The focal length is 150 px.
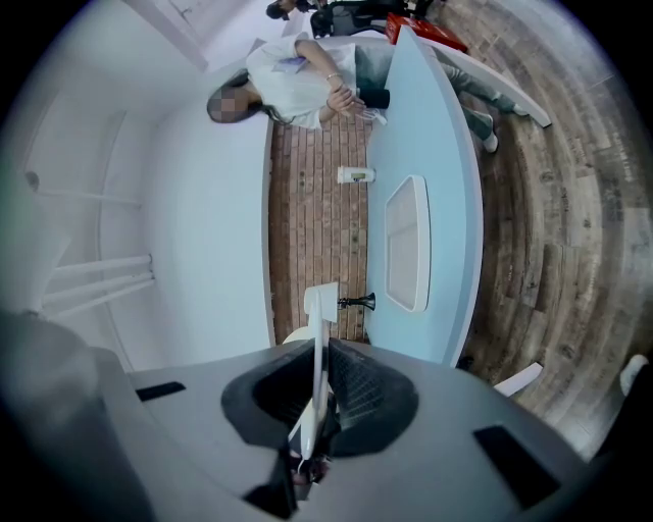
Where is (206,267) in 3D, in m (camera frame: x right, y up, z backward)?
(-0.898, -0.018, -0.982)

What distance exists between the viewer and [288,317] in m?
1.13

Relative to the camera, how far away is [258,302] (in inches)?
38.75

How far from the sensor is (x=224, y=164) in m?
0.87

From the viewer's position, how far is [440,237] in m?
0.26

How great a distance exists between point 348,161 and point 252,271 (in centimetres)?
99.2

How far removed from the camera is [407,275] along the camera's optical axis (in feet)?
1.20

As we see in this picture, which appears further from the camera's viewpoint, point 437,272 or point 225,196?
point 225,196

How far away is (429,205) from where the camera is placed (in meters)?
0.28

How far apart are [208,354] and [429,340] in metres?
1.70

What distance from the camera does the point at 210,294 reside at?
1.01m

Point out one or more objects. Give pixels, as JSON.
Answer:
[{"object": "plate", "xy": [317, 348]}]

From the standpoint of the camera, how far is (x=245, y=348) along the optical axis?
1052mm

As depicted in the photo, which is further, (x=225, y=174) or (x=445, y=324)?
(x=225, y=174)

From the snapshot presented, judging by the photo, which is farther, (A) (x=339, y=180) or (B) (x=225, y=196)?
(B) (x=225, y=196)

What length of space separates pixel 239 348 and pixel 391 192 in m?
1.44

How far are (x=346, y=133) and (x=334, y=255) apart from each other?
2.961 ft

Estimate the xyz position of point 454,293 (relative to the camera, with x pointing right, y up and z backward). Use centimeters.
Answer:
(21.8, -4.8, -21.6)
